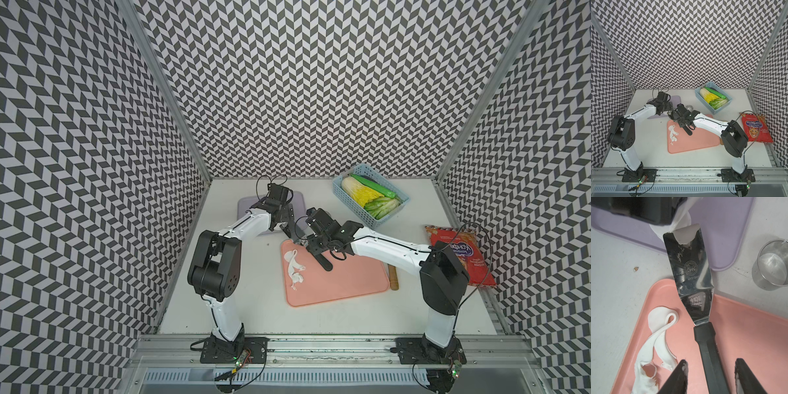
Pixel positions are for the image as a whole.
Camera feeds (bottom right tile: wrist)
how much do we translate the arm in the plane perpendicular to the gripper's axis to target the spatula at (688, 265)
Left: 2.5 cm and up: 5.7 cm
Tool tip moves 5 cm along its heading. Still short of the spatula at (688, 265) afterwards? Answer yes or no.
Yes
